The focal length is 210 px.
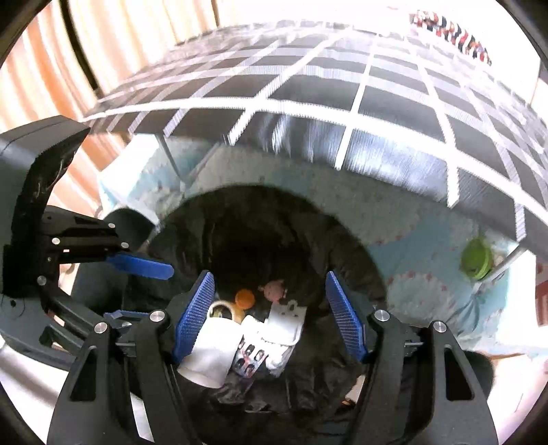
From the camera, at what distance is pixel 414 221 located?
12.30 inches

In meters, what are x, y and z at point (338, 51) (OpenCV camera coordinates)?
(0.059, -0.156, 0.136)

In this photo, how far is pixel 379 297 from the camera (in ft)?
0.45

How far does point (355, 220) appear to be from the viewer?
1.105 ft

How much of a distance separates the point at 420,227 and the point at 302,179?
23.8cm

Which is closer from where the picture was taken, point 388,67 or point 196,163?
point 388,67

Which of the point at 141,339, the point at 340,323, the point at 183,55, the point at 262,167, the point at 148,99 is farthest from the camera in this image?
the point at 262,167

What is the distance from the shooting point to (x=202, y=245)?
0.762 ft

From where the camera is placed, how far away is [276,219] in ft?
0.64

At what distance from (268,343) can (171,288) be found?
0.16m

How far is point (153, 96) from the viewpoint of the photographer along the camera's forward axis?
0.14 metres

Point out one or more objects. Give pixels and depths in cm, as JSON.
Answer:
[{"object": "tabletop", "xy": [308, 89], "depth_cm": 9.6}]

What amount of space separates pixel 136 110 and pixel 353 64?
0.583ft

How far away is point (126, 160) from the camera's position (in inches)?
22.36

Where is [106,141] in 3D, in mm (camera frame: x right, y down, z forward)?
(-986, -487, 881)

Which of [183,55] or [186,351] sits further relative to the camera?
[183,55]

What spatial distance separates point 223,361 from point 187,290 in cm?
10.4

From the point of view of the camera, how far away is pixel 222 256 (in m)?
0.27
